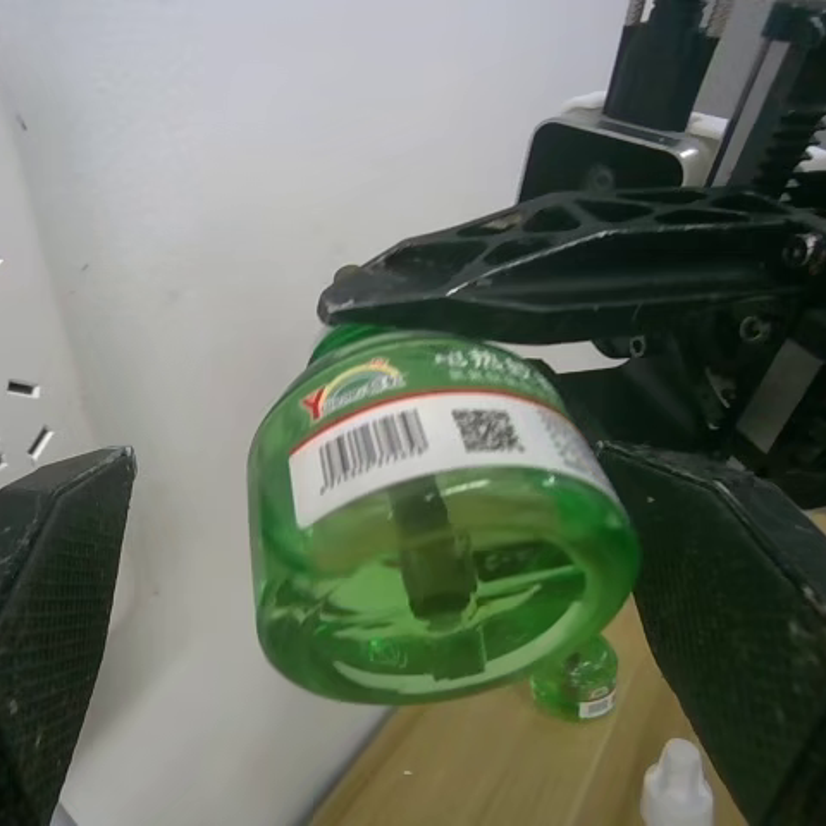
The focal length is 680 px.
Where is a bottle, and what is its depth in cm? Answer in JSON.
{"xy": [444, 542], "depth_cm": 7.4}
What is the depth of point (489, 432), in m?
0.077
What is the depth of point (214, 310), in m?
0.246
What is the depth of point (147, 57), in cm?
21.0
